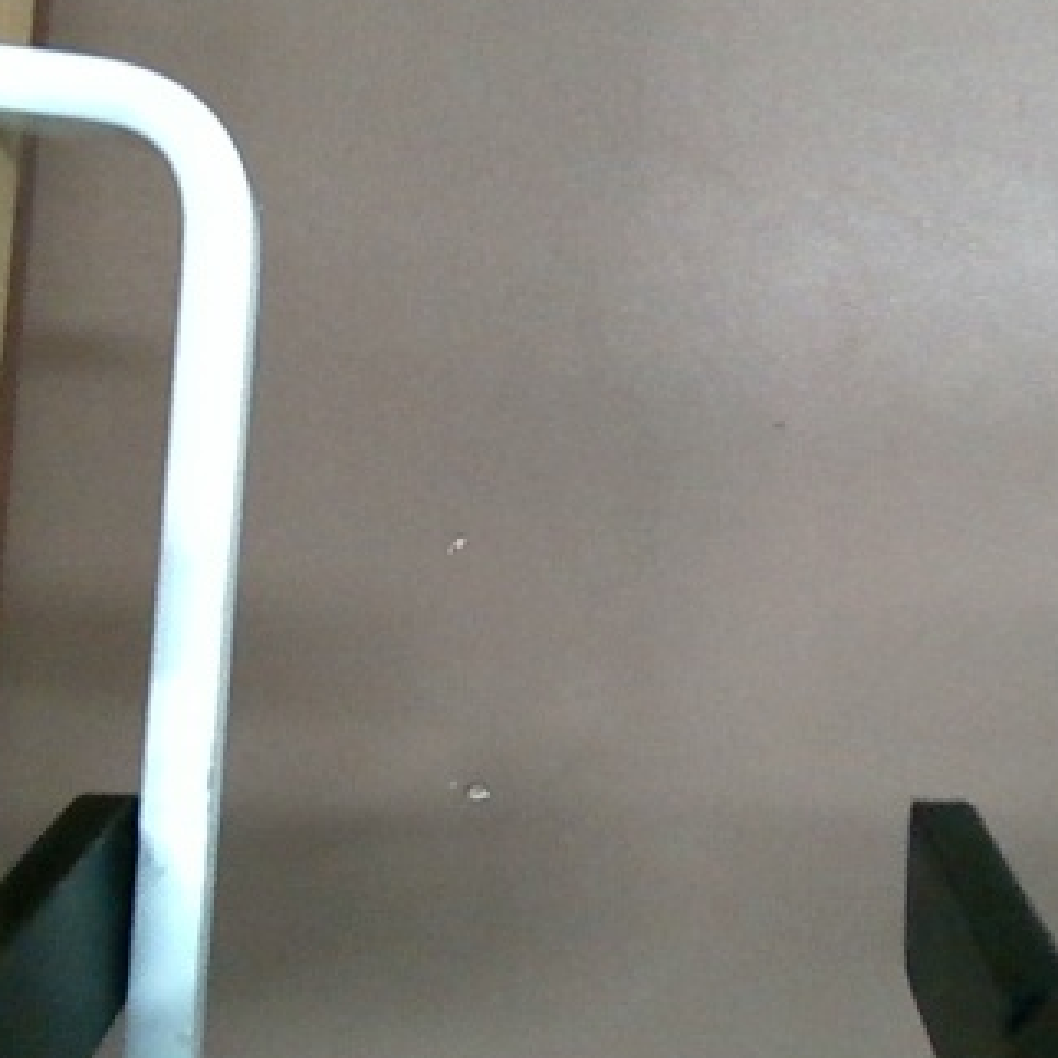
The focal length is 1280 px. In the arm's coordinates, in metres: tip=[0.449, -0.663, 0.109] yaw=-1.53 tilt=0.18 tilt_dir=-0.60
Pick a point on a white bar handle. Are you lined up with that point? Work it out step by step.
White bar handle: at (27, 90)
Going straight down, the gripper lands at: (510, 696)
Gap right in the image ≈ -0.053 m
Gap up in the image ≈ 0.093 m
Image right, in the arm's axes = (cos(yaw), sin(yaw)) = (cos(-1.53), sin(-1.53)) = (0.041, -0.999)
Image up, in the arm's axes = (-sin(yaw), cos(yaw)) = (0.999, 0.041)
Move = gap right × image right + gap up × image up = -0.053 × (0.041, -0.999) + 0.093 × (0.999, 0.041) = (0.091, 0.057) m
Target = tip + move = (0.449, -0.663) + (0.091, 0.057) = (0.540, -0.606) m
Length of the move = √(0.091² + 0.057²) = 0.107 m
Lined up (within 0.02 m)? 0.107 ≥ 0.02, so no
